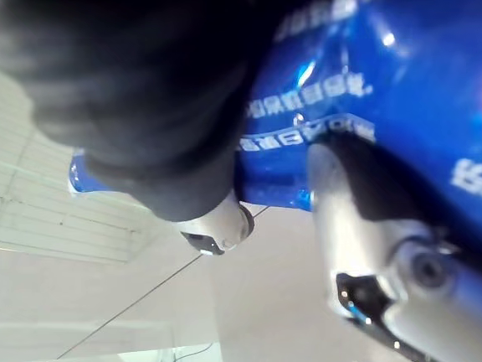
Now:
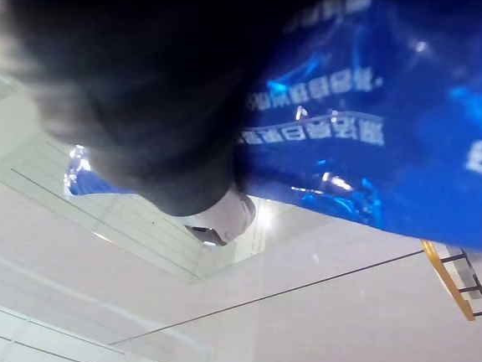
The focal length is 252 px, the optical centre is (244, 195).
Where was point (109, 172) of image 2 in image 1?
on the gripper
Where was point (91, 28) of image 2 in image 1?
on the gripper
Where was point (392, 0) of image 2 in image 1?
moved
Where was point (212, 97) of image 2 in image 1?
on the gripper
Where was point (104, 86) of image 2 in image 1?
on the gripper
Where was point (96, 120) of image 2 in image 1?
on the gripper
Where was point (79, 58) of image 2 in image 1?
on the gripper
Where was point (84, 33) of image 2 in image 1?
on the gripper
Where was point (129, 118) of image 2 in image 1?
on the gripper
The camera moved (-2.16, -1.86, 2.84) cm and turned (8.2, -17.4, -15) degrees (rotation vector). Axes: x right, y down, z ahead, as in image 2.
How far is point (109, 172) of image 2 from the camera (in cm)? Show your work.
In image 1: it moves with the camera, so can't triangulate
Estimated depth ≈ 10.0 cm
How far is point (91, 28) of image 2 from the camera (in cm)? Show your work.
In image 1: it moves with the camera, so can't triangulate
Estimated depth ≈ 6.3 cm
